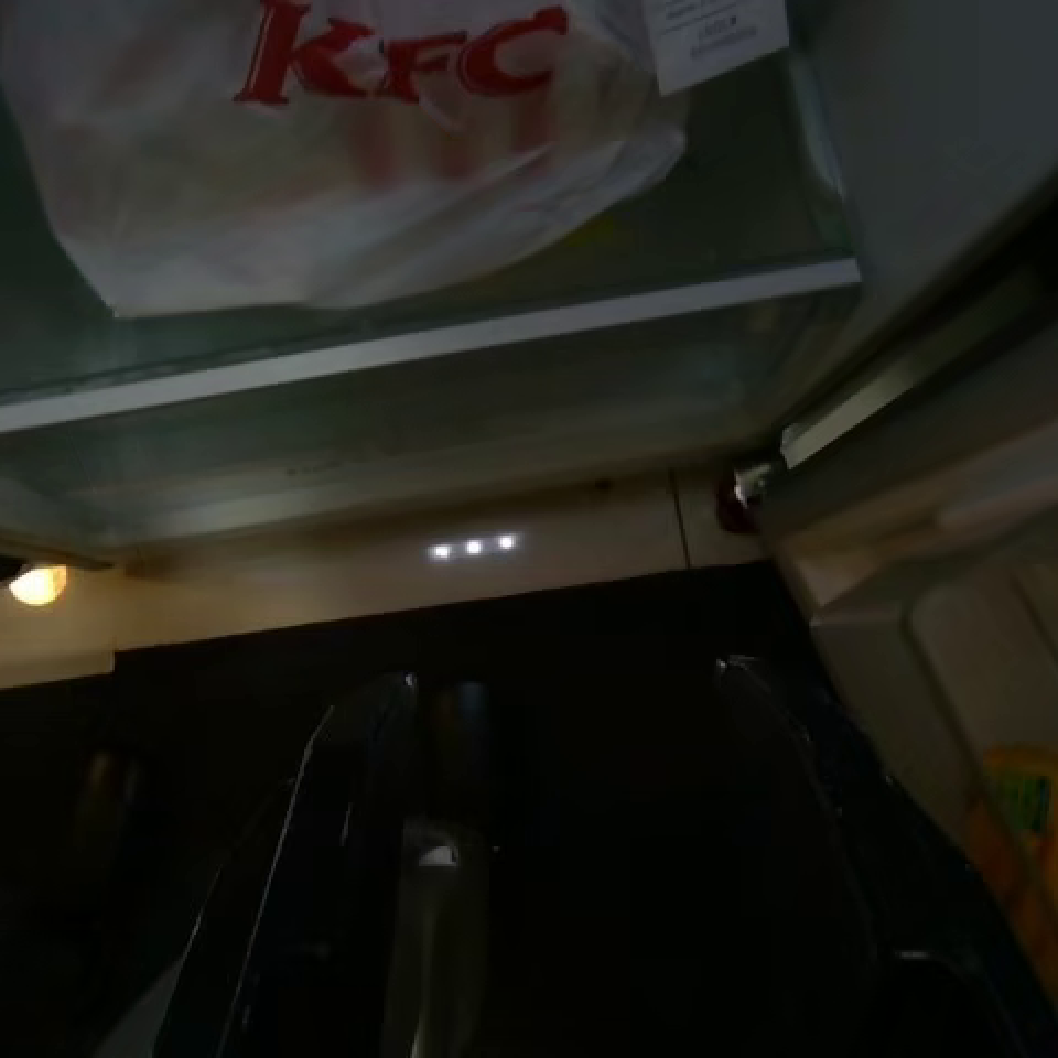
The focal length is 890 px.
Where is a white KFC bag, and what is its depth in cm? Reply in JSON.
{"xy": [236, 153], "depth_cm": 27.4}
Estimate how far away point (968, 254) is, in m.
0.265
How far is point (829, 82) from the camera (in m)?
0.318
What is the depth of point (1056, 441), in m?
0.234
